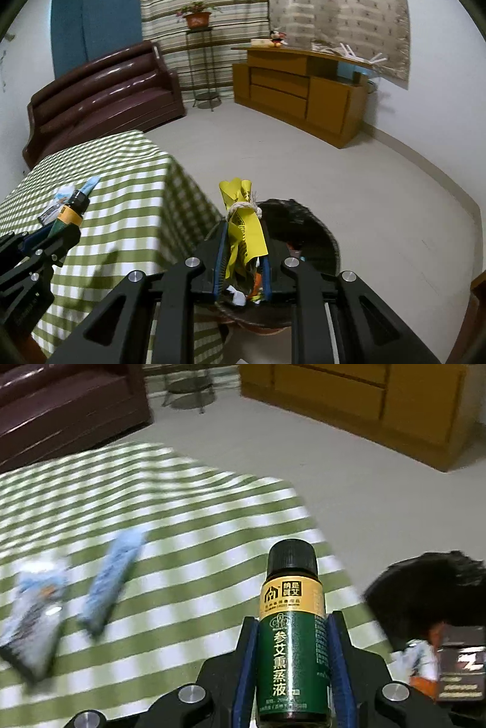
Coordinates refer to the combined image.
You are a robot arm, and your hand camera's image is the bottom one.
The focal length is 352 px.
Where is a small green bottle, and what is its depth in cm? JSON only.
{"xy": [291, 642], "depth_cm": 10.2}
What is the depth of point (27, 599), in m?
0.164
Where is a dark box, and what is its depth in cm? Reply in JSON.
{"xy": [461, 662], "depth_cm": 32.2}
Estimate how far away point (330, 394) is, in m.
1.589
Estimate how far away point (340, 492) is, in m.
1.283
